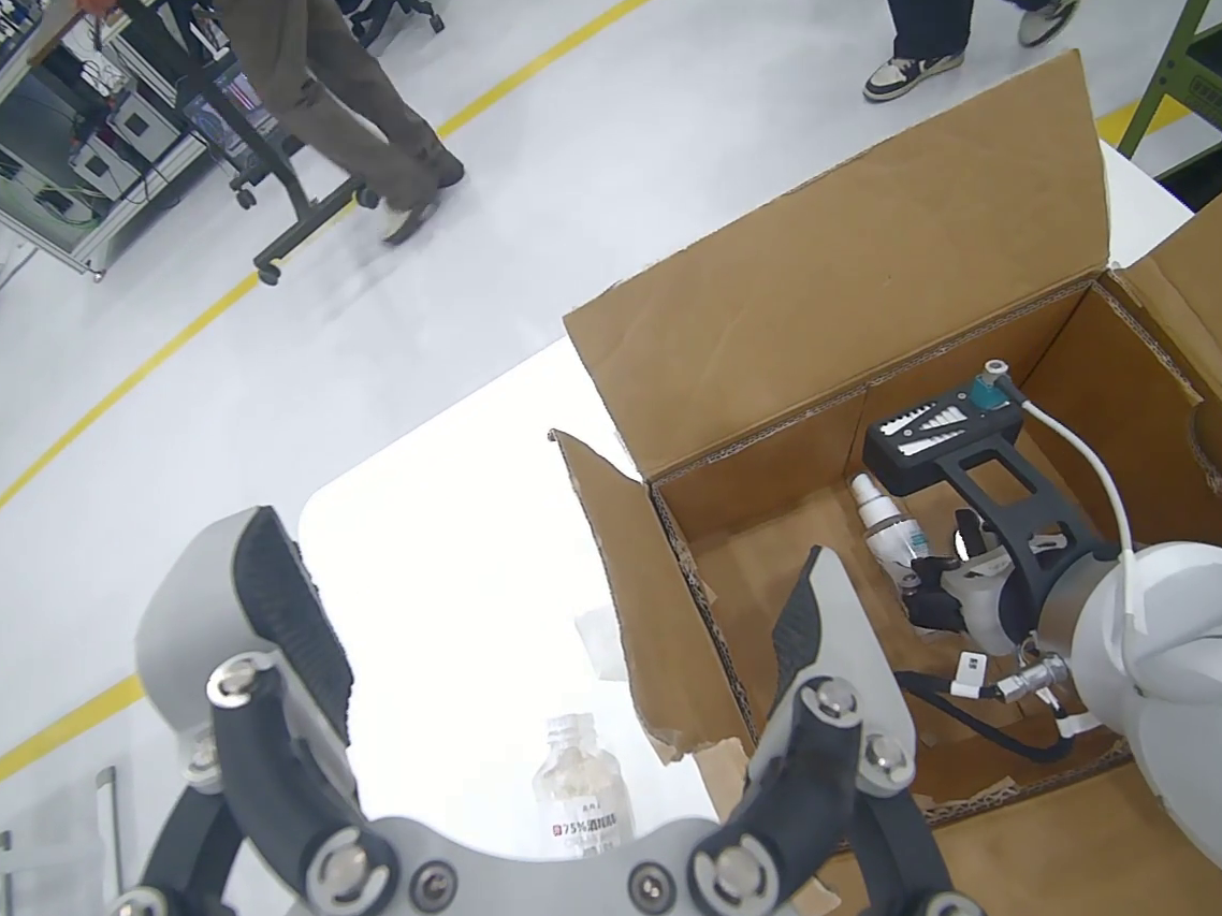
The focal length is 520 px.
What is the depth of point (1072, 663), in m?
0.192
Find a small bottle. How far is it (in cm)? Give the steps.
Pixel: (578, 786)
Endpoints: (535, 792), (622, 777)
Apparent span = √((622 − 535)² + (792 − 777)²) = 88 px
True span ≈ 8.1 cm
Depth = focal length × true span / apparent span = 520 × 8.1 / 88 = 47.9 cm
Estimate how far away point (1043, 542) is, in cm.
22.6
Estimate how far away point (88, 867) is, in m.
1.468
